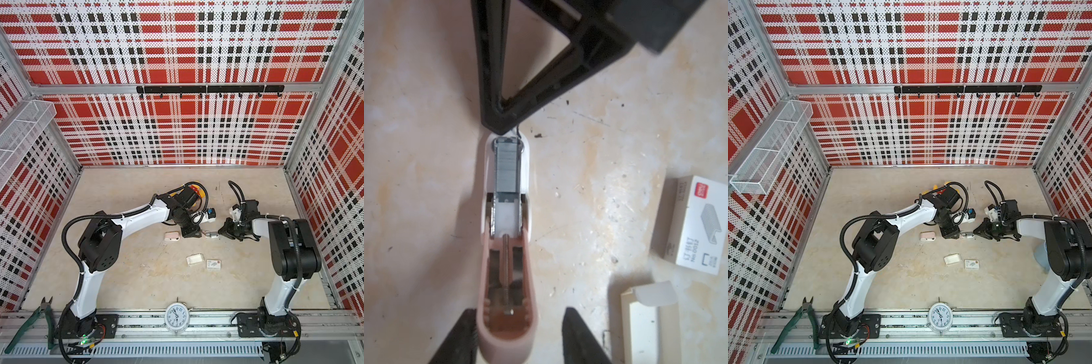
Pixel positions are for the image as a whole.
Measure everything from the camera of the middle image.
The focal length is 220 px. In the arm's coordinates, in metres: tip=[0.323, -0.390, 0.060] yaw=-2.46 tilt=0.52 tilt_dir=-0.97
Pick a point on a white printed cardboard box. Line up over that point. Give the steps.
White printed cardboard box: at (691, 226)
Going straight down, the gripper lands at: (517, 324)
Offset right in the picture ≈ 0.111 m
Offset up in the picture ≈ 0.036 m
Picture right, in the arm's axes = (cos(yaw), sin(yaw)) = (cos(-2.46), sin(-2.46)) = (-0.777, -0.630)
Picture up, in the arm's axes = (-sin(yaw), cos(yaw)) = (0.630, -0.777)
Move = offset right · picture right + offset up · picture up = 0.111 · (-0.777, -0.630) + 0.036 · (0.630, -0.777) = (-0.064, -0.098) m
Goal = tip + move = (0.323, -0.390) + (-0.064, -0.098) = (0.259, -0.488) m
Length of the move = √((-0.064)² + (-0.098)²) = 0.117 m
Already lined up (within 0.02 m)? 0.117 ≥ 0.02, so no
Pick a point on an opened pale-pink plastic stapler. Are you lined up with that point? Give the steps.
Opened pale-pink plastic stapler: at (507, 260)
Going straight down, the gripper lands at: (517, 324)
Offset right in the picture ≈ -0.004 m
Offset up in the picture ≈ 0.022 m
Picture right, in the arm's axes = (cos(yaw), sin(yaw)) = (cos(-2.46), sin(-2.46)) = (-0.777, -0.630)
Picture up, in the arm's axes = (-sin(yaw), cos(yaw)) = (0.630, -0.777)
Move = offset right · picture right + offset up · picture up = -0.004 · (-0.777, -0.630) + 0.022 · (0.630, -0.777) = (0.017, -0.015) m
Goal = tip + move = (0.323, -0.390) + (0.017, -0.015) = (0.340, -0.405) m
Length of the move = √(0.017² + (-0.015)²) = 0.023 m
Lined up (within 0.02 m)? 0.023 ≥ 0.02, so no
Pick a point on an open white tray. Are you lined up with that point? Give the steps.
Open white tray: at (647, 327)
Going straight down, the gripper lands at: (517, 324)
Offset right in the picture ≈ 0.091 m
Offset up in the picture ≈ -0.030 m
Picture right, in the arm's axes = (cos(yaw), sin(yaw)) = (cos(-2.46), sin(-2.46)) = (-0.777, -0.630)
Picture up, in the arm's axes = (-sin(yaw), cos(yaw)) = (0.630, -0.777)
Move = offset right · picture right + offset up · picture up = 0.091 · (-0.777, -0.630) + (-0.030) · (0.630, -0.777) = (-0.090, -0.034) m
Goal = tip + move = (0.323, -0.390) + (-0.090, -0.034) = (0.233, -0.424) m
Length of the move = √((-0.090)² + (-0.034)²) = 0.096 m
Lined up (within 0.02 m)? 0.096 ≥ 0.02, so no
